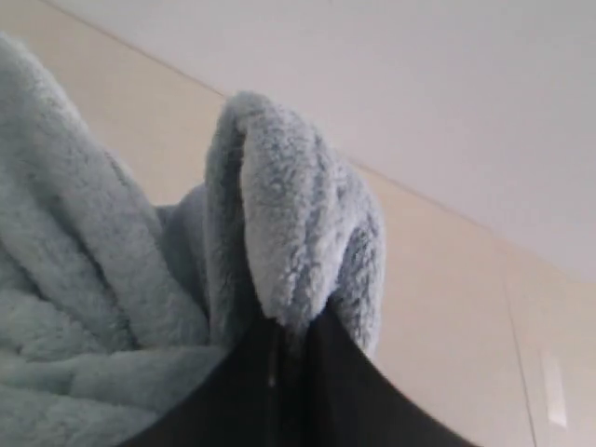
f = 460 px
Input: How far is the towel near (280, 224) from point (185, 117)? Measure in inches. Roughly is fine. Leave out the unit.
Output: 11
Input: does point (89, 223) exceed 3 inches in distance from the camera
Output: yes
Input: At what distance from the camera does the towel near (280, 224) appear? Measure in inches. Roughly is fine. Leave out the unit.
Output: 4
